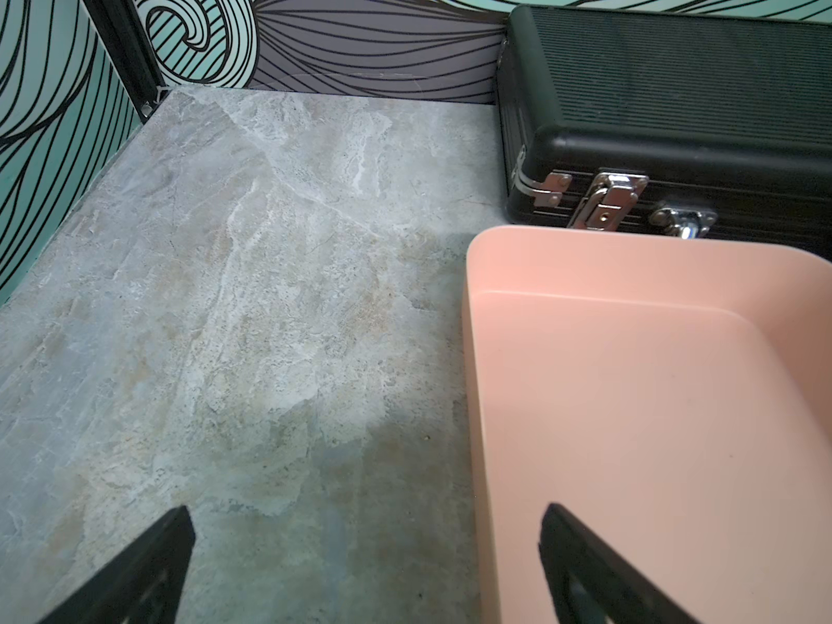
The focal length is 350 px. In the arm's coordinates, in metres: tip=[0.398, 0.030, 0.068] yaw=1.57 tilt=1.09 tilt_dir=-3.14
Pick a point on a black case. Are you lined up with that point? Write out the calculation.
Black case: pixel (719, 109)
Where the gripper would land if it went straight down: (366, 541)
Error right in the picture ≈ 0.213 m
Error up in the picture ≈ 0.201 m
Picture right, in the arm's axes = (cos(yaw), sin(yaw)) = (cos(1.57), sin(1.57)) = (0.001, 1.000)
Picture up, in the arm's axes = (-sin(yaw), cos(yaw)) = (-1.000, 0.001)
Move = error right * picture right + error up * picture up = 0.213 * (0.001, 1.000) + 0.201 * (-1.000, 0.001) = (-0.201, 0.213) m
Goal = tip + move = (0.398, 0.030) + (-0.201, 0.213) = (0.197, 0.243) m
Distance to move = sqrt((-0.201)^2 + 0.213^2) = 0.293 m
Lined up (within 0.02 m)? 0.293 >= 0.02, so no
